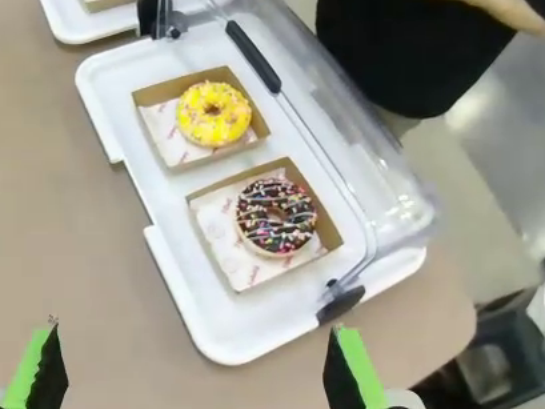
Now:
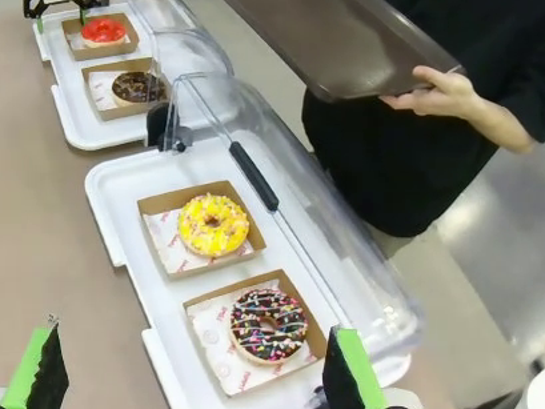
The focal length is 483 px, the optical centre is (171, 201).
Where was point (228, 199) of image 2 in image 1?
[228, 85]
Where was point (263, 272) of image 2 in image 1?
[268, 160]
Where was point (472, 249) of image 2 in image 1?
[481, 140]
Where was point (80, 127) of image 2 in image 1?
[67, 21]
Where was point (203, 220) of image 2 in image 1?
[202, 109]
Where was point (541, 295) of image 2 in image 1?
out of view
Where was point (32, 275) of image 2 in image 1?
[27, 178]
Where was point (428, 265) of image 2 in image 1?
[436, 156]
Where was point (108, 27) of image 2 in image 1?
out of view
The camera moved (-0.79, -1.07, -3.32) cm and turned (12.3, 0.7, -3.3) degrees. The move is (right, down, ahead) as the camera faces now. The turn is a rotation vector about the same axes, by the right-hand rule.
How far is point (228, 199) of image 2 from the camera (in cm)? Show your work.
Same point in image 1: (228, 85)
Lens distortion: small
Without the rotation = (228, 85) rotated by (-12.3, -0.7, 3.3) degrees = (224, 194)
Parallax in y = 194 − 199 = -5 px, too small to triangulate
Depth by eye ≈ 67.2 cm
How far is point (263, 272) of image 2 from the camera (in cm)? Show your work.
Same point in image 1: (268, 160)
Lens distortion: small
Without the rotation = (268, 160) rotated by (-12.3, -0.7, 3.3) degrees = (262, 270)
Parallax in y = 270 − 272 = -2 px, too small to triangulate
Depth by eye ≈ 61.5 cm
